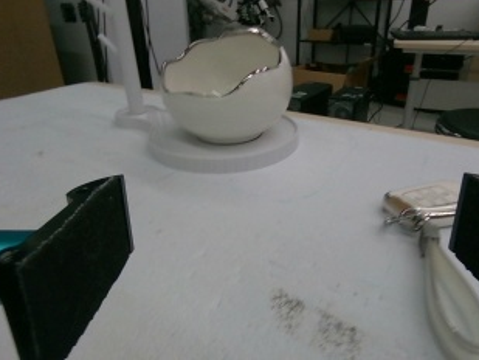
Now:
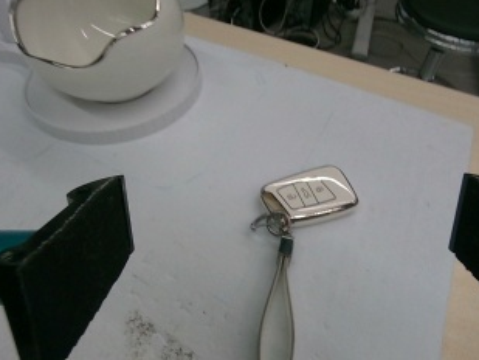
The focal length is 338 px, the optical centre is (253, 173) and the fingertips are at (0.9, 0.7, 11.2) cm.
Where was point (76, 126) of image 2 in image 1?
[198, 155]
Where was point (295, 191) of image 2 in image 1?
[421, 195]
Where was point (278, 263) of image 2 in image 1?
[424, 250]
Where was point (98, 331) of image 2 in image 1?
[241, 305]
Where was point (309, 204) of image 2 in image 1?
[439, 204]
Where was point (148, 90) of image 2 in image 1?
[258, 134]
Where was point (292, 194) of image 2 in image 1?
[419, 197]
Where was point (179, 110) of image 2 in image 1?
[286, 150]
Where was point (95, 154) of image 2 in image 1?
[213, 179]
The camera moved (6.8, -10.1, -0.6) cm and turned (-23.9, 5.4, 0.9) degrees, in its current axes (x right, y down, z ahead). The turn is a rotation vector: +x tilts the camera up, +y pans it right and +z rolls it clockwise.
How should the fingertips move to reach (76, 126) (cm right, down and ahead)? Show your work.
In image 1: (198, 155)
Lens distortion: small
Corrected for the turn = (198, 155) rotated by (23.9, -5.4, -0.9) degrees = (154, 0)
Shift in y = 0 - 126 = -126 px
Pixels from centre = 0 - 173 = -173 px
Depth = (focal length * move down - pixels from centre * move ahead) / shift = (338 * (-10.1) - (-173) * (-0.6)) / (-126) = (-3413.8 - 103.8) / (-126) = -3517.6 / (-126) = 27.9 cm
Right of the camera = (x - centre x) * depth / focal length = (76 - 253) * 27.9 / 338 = -14.6 cm
Down from the camera = (y - centre y) * depth / focal length = (126 - 173) * 27.9 / 338 = -3.9 cm
Offset = (right, down, depth) - fingertips = (-14.6, -3.9, 27.9) - (0.9, 0.7, 11.2) = (-15.5, -4.6, 16.7) cm
Would closing now pinch that exact spot? no
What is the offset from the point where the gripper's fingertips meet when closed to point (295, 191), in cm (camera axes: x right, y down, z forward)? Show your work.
In image 1: (421, 195)
Lens distortion: small
Corrected for the turn = (421, 195) rotated by (23.9, -5.4, -0.9) degrees = (391, 48)
Shift in y = 48 - 191 = -143 px
Pixels from centre = 48 - 173 = -125 px
Depth = (focal length * move down - pixels from centre * move ahead) / shift = (338 * (-10.1) - (-125) * (-0.6)) / (-143) = (-3413.8 - 75) / (-143) = -3488.8 / (-143) = 24.4 cm
Right of the camera = (x - centre x) * depth / focal length = (295 - 253) * 24.4 / 338 = 3.0 cm
Down from the camera = (y - centre y) * depth / focal length = (191 - 173) * 24.4 / 338 = 1.3 cm
Offset = (right, down, depth) - fingertips = (3.0, 1.3, 24.4) - (0.9, 0.7, 11.2) = (2.1, 0.6, 13.2) cm
Would closing now pinch that exact spot? no
